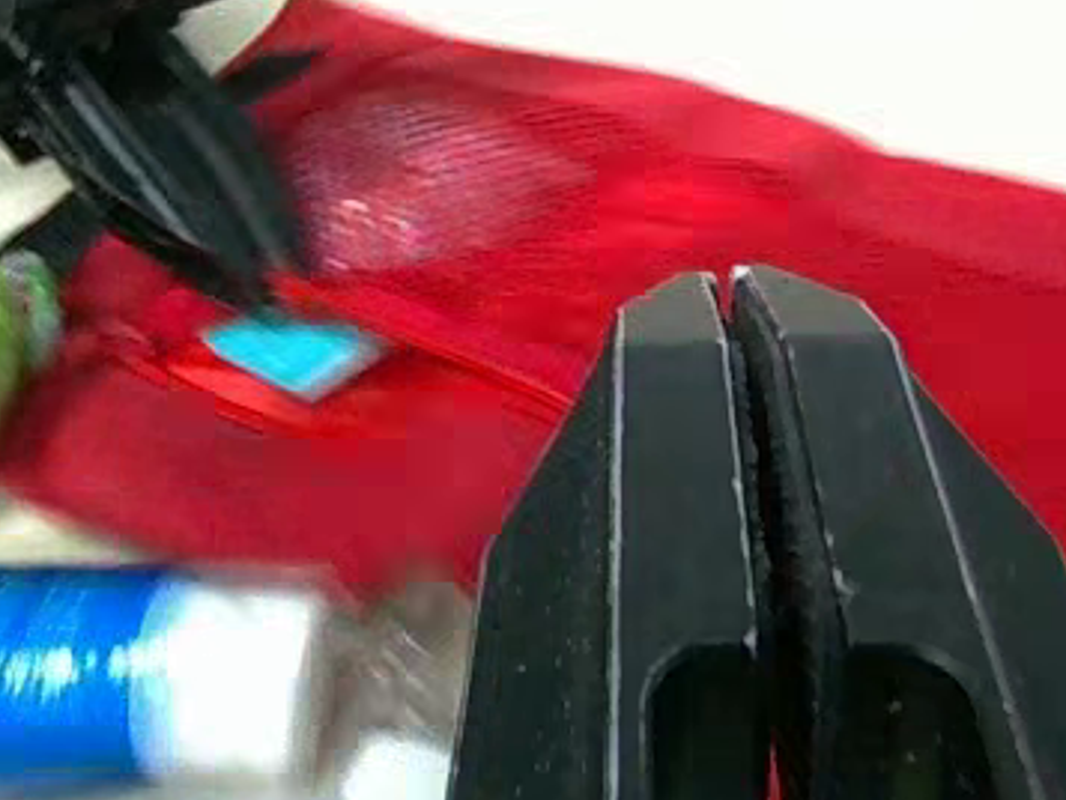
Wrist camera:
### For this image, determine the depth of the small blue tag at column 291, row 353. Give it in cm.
22.1

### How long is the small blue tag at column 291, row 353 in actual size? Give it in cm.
3.2

